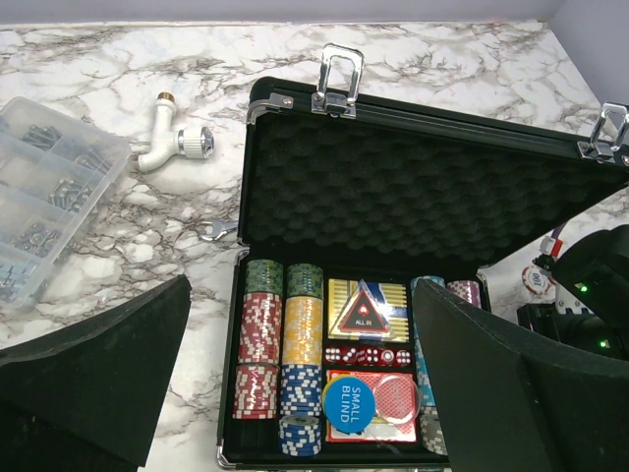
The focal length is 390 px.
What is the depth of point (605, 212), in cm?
60.0
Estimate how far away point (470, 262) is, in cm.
45.2
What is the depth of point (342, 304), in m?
0.414
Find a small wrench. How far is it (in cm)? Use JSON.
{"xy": [221, 231], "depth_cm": 44.7}
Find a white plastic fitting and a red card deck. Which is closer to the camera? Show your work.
White plastic fitting: at (171, 148), depth ≈ 46.0 cm
Red card deck: at (393, 403), depth ≈ 38.5 cm
Compare the depths: 38.5 < 46.0
Closer to the camera: red card deck
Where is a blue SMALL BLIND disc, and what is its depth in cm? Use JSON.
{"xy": [349, 405], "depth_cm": 36.7}
